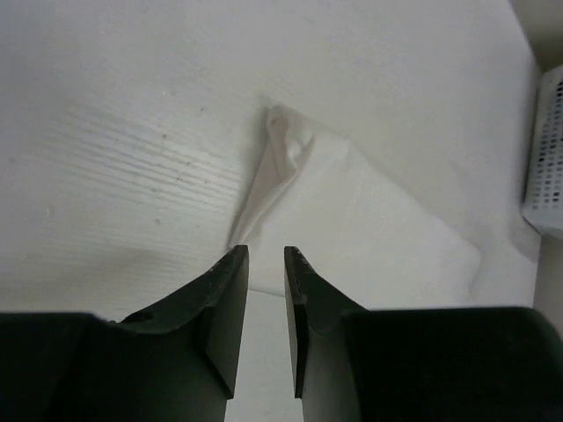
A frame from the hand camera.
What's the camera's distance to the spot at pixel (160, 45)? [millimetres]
178 mm.
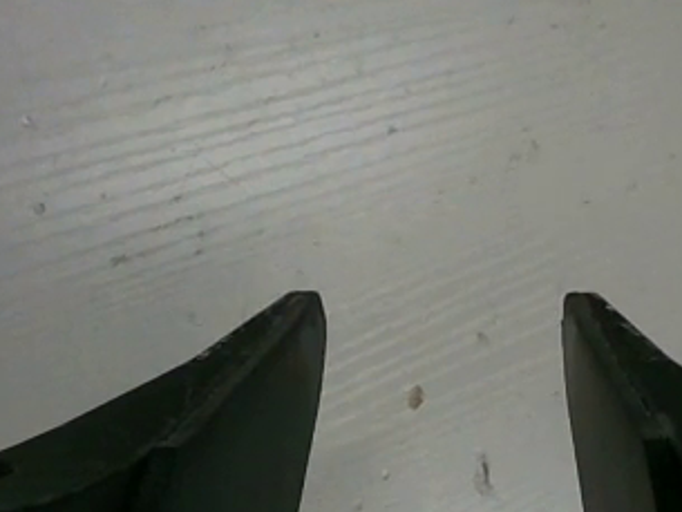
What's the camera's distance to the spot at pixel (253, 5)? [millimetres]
223 mm.
